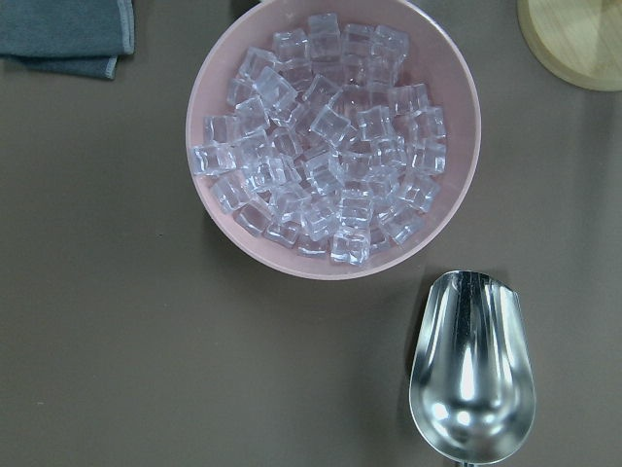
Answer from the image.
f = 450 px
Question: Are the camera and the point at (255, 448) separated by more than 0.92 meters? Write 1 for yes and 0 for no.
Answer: 0

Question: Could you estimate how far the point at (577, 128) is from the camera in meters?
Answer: 0.376 meters.

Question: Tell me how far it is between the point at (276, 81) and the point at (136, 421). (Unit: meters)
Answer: 0.334 meters.

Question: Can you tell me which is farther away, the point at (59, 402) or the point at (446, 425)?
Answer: The point at (59, 402).

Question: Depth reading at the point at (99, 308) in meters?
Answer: 0.424 meters.

